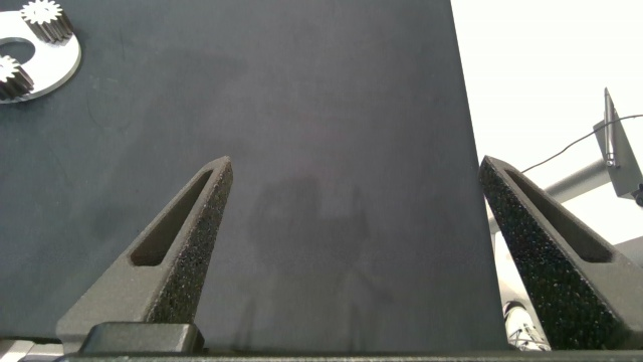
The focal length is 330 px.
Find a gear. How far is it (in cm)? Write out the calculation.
Pixel: (16, 83)
Opposite edges: (16, 60), (16, 97)
Size in pixels = 97 - 60 = 37 px
Physical size ≈ 3.8 cm
Distance from the camera = focal length · physical size / size in pixels = 330 · 3.8 / 37 = 33.9 cm
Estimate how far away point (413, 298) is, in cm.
34.9
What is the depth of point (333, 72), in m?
0.462
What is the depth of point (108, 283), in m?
0.072
